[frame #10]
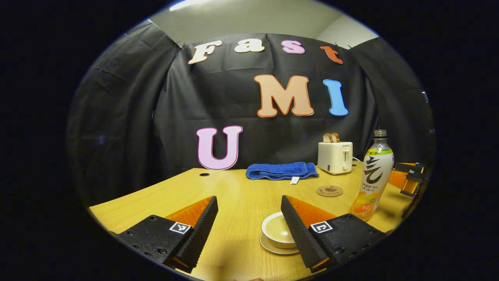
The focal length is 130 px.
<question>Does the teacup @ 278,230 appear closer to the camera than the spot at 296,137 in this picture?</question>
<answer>yes</answer>
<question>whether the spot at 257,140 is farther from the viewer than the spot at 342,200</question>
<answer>yes</answer>
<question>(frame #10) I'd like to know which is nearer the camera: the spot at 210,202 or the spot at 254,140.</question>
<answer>spot at 210,202</answer>
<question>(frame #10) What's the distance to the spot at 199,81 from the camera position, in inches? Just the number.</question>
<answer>29.7</answer>
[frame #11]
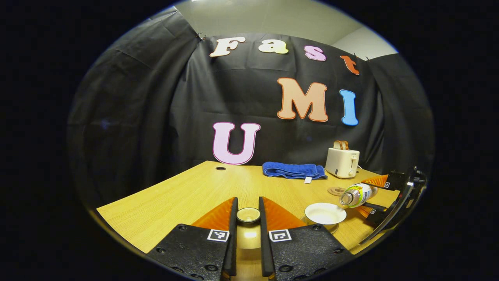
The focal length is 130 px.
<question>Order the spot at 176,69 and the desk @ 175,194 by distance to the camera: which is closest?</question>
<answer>desk @ 175,194</answer>
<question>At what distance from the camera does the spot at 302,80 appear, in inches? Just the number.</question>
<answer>27.5</answer>
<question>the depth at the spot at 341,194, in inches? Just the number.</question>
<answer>11.5</answer>
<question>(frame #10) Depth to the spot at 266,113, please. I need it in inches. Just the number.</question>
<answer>27.2</answer>
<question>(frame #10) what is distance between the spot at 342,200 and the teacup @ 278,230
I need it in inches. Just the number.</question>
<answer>8.8</answer>
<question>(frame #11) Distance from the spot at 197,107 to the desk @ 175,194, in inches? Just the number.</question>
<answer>25.9</answer>
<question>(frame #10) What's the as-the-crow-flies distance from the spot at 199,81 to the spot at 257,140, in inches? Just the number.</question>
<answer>25.1</answer>
